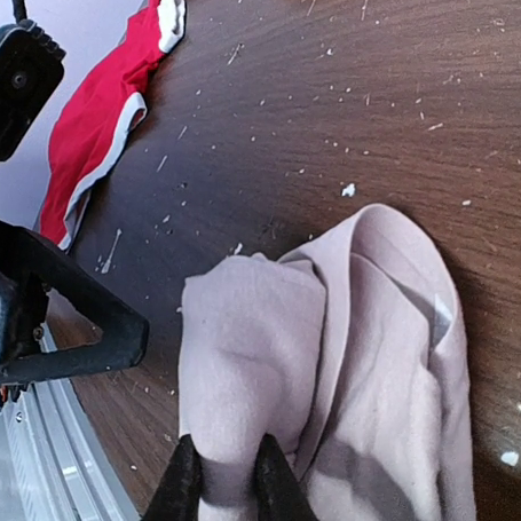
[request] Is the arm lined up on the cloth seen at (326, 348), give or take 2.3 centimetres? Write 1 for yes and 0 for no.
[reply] 0
